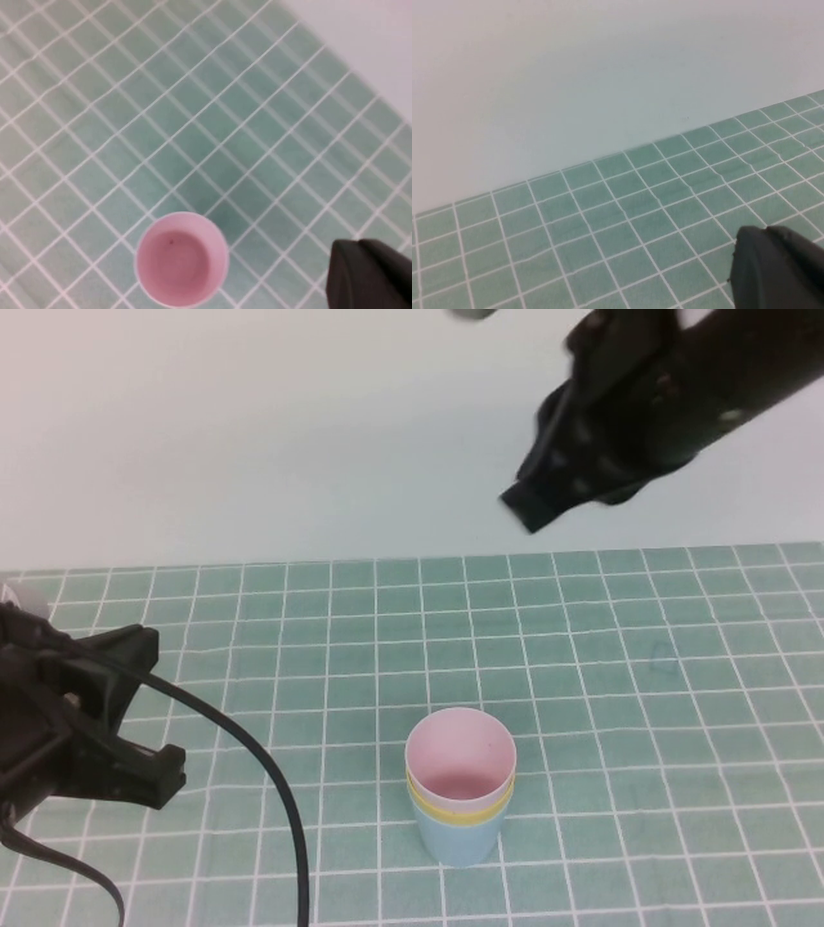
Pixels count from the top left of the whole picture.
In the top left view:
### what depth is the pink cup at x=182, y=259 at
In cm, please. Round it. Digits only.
41

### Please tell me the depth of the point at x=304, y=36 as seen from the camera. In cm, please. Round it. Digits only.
55

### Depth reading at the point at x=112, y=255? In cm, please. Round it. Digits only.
45

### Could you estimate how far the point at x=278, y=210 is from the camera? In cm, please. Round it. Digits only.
48

